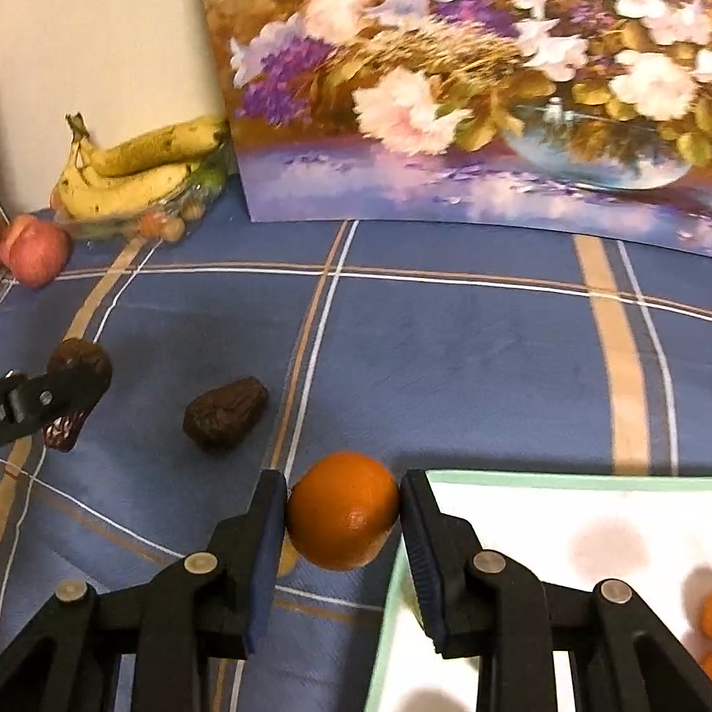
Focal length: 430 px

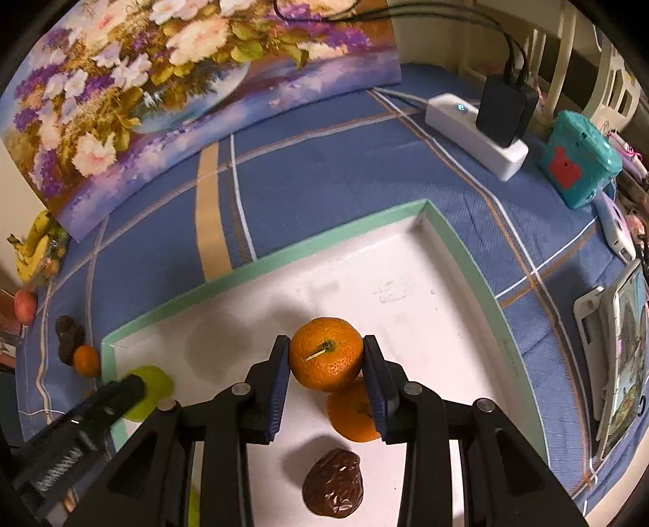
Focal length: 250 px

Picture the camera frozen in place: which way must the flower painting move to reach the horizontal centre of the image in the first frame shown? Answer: Left.
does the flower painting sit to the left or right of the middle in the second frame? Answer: Left.
